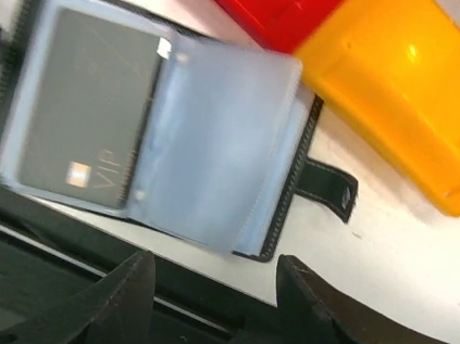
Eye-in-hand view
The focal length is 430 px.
Query: Seen in this image, does the grey credit card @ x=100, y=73 lie left or right of the gripper?
A. left
B. right
Result: A
Query: Someone wants to drag the black card holder @ x=330, y=187 to the grey credit card. Do they drag it right or left in the picture?
A. left
B. right
Result: A
Query: If someone slid the grey credit card over to the black card holder @ x=330, y=187, would it travel up or down in the frame?
A. down
B. up
Result: A
